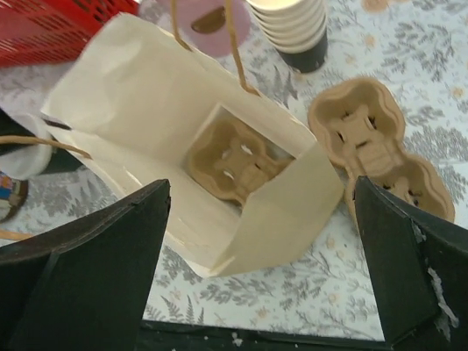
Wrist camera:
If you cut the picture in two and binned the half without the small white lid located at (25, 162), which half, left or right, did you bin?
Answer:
right
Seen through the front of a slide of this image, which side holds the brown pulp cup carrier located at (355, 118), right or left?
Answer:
right
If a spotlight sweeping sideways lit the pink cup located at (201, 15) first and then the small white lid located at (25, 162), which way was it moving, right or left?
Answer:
left
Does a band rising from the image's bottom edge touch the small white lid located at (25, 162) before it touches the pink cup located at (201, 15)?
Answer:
yes
